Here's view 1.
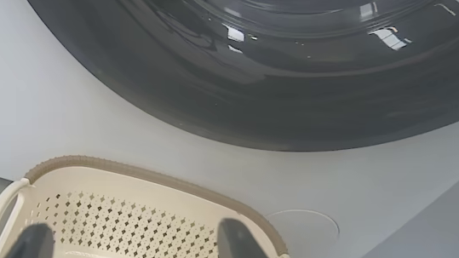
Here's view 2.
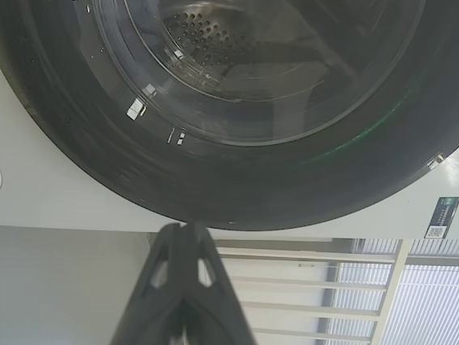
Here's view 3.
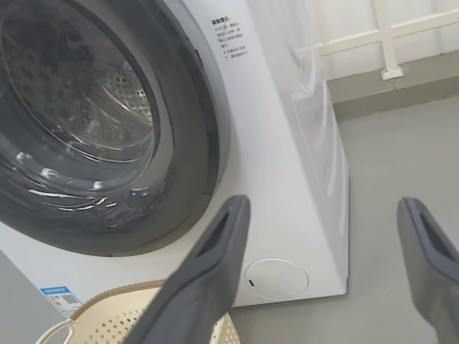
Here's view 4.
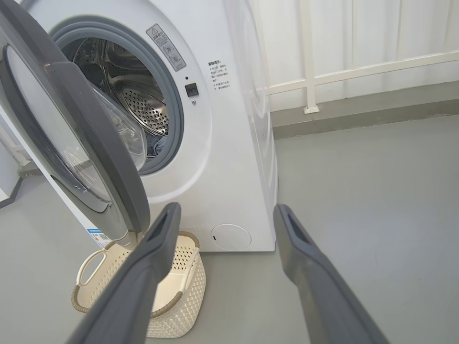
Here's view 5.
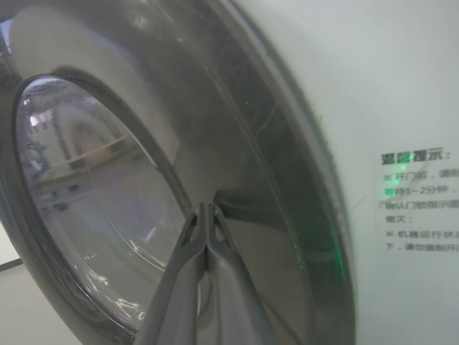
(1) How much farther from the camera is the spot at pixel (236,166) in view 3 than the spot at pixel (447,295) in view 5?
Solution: 16.7 in.
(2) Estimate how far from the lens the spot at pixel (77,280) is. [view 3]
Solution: 28.9 in.
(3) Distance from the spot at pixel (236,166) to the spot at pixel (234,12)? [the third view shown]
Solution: 7.8 in.
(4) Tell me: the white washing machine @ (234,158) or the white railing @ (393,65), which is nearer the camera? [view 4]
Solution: The white washing machine.
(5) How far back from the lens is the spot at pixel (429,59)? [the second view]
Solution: 13.3 in.
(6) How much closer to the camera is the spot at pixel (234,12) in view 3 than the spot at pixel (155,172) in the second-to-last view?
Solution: 5.9 in.
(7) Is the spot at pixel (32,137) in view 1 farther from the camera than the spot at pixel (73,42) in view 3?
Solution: No.
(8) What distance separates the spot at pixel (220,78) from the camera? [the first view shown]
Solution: 13.4 in.
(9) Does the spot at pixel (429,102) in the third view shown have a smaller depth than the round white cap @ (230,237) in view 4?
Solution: No.
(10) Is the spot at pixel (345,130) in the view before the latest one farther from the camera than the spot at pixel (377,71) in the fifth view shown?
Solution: Yes.
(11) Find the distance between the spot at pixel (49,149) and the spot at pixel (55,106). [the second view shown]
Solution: 4.0 in.
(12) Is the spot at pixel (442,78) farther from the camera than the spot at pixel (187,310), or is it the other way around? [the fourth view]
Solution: The spot at pixel (442,78).
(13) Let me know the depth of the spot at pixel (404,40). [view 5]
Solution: 2.7 in.
